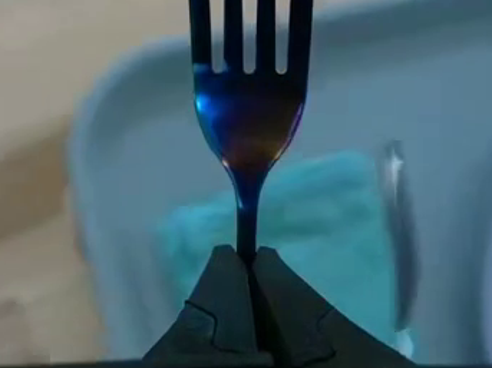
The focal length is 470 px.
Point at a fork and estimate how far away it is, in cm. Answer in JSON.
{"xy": [247, 102], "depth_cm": 10.2}
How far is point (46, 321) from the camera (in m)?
0.264
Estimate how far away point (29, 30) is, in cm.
27.0
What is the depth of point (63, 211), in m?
0.267
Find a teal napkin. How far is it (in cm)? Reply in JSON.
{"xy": [320, 211], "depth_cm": 28.1}
